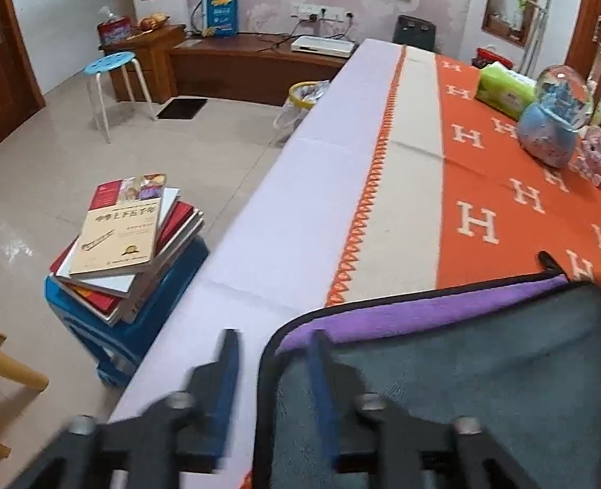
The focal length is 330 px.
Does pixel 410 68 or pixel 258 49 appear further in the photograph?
pixel 258 49

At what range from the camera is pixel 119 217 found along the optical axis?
49.5 centimetres

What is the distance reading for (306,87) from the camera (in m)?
1.463

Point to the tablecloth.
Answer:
(509, 196)

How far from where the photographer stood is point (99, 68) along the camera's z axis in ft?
4.379

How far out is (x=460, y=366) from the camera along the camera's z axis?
0.184 m

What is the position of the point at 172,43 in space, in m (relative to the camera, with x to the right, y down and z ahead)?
(-0.811, -1.356, 1.743)

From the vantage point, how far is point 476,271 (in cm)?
24.5

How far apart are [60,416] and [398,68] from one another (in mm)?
1308

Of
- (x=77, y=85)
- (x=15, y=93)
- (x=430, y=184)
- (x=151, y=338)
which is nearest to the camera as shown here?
(x=430, y=184)

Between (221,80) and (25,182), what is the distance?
1.389 metres

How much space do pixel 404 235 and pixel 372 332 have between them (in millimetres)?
99

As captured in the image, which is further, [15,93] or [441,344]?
[15,93]

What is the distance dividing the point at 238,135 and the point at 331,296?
5.249 feet

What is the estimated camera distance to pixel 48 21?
5.767 feet

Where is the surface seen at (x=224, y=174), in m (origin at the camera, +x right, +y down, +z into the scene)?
(-0.347, -0.325, 1.449)

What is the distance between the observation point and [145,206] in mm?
511

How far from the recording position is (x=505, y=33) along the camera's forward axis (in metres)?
1.272
